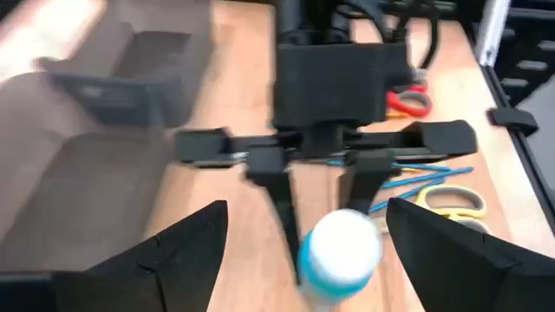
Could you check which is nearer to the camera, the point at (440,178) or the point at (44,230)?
the point at (44,230)
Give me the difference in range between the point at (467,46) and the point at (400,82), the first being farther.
31.9 centimetres
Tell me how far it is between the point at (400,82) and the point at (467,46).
42.7 centimetres
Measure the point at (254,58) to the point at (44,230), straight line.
31.3 centimetres
